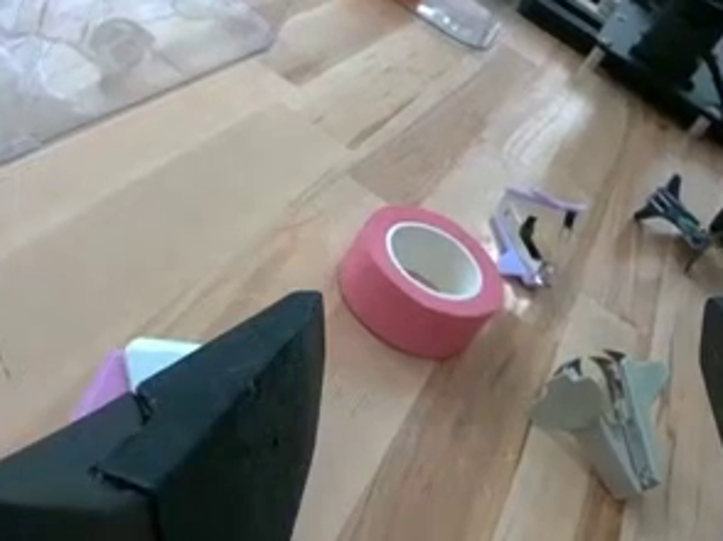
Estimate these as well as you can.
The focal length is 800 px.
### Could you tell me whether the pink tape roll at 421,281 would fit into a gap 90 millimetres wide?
yes

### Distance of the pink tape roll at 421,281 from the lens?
324 millimetres

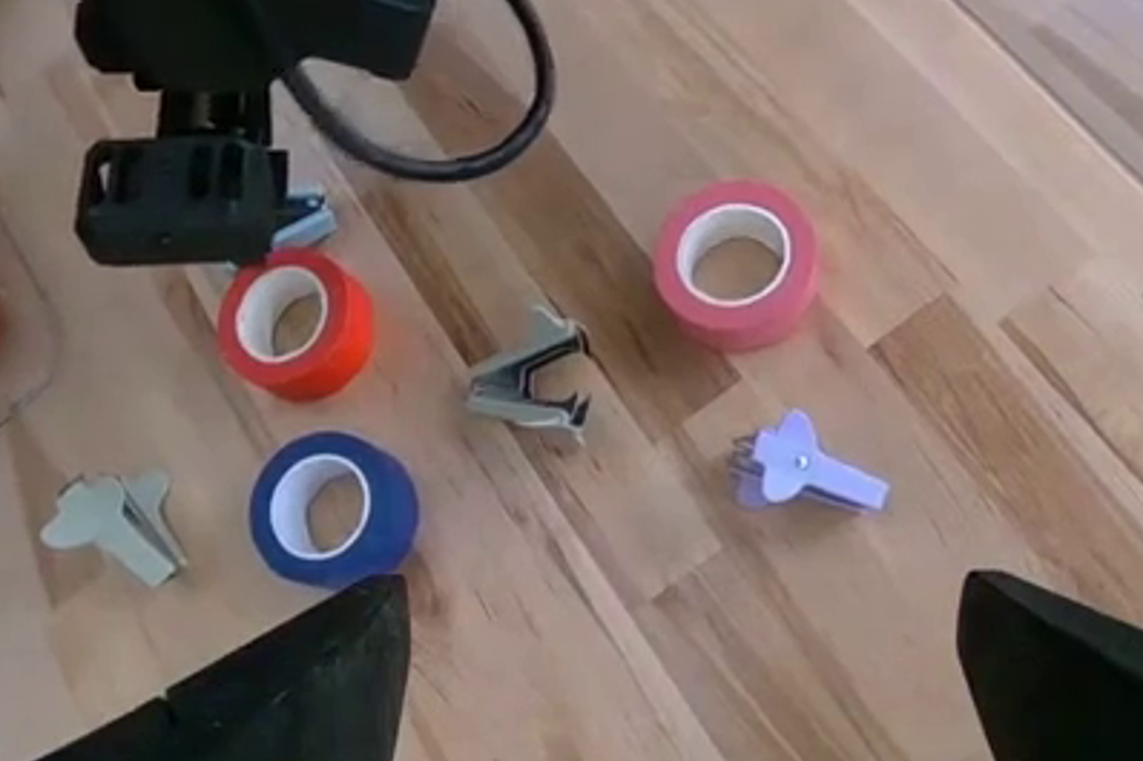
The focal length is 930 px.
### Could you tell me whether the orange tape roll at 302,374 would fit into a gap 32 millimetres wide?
no

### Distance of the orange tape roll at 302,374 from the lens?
385 millimetres

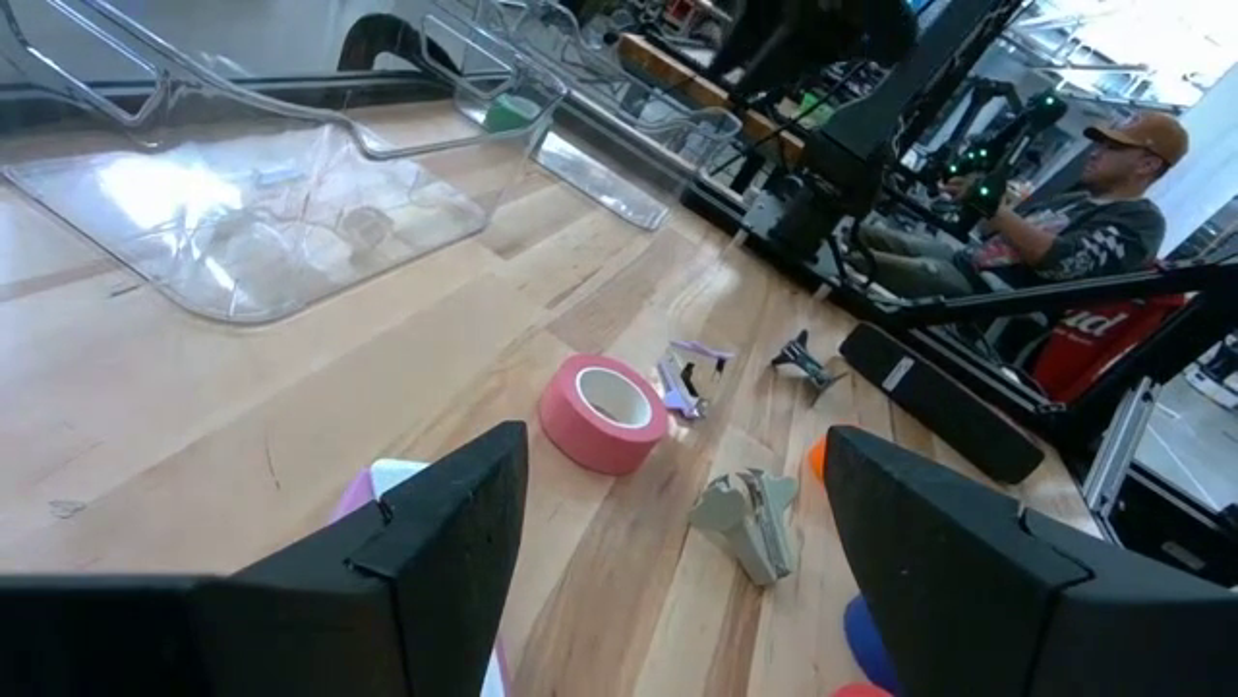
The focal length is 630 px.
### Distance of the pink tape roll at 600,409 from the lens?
324 millimetres

